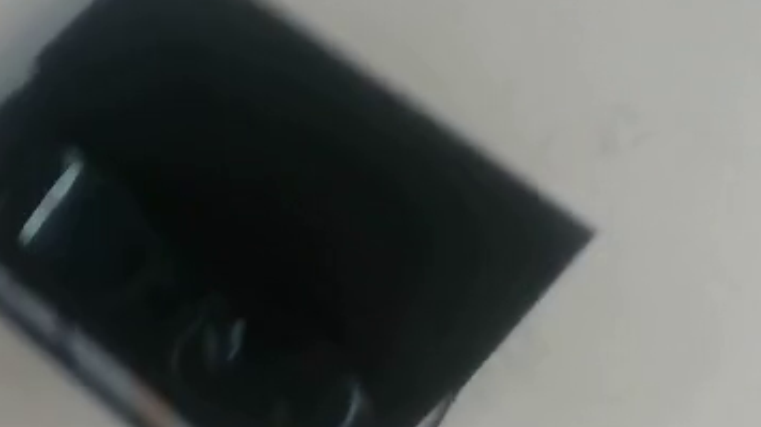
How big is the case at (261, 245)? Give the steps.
Actual span ≈ 16.4 cm
Opposite edges: (39, 56), (448, 405)
Span in the image = sqrt((448 - 39)^2 + (405 - 56)^2) = 538 px
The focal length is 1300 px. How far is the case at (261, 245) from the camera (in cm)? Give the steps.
Depth = focal length * actual span / span in the image = 1300 * 16.4 / 538 = 39.6 cm
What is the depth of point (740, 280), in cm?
43.3
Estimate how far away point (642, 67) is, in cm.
46.5
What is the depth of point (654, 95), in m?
0.461
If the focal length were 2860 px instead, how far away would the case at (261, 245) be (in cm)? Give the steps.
Depth = focal length * actual span / span in the image = 2860 * 16.4 / 538 = 87.2 cm
